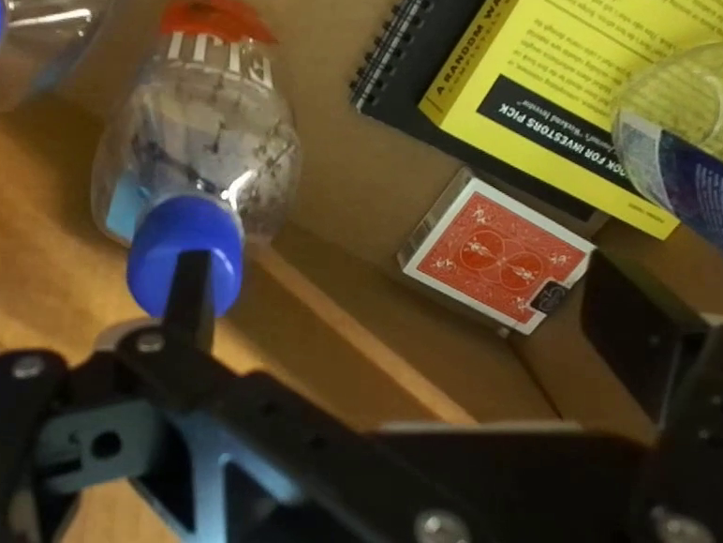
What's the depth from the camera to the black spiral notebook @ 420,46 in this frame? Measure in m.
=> about 0.329 m
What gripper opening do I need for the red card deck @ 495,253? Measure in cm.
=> about 6.6 cm
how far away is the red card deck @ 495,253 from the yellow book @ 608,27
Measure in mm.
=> about 130 mm
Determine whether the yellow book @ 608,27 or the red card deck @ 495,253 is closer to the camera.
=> the yellow book
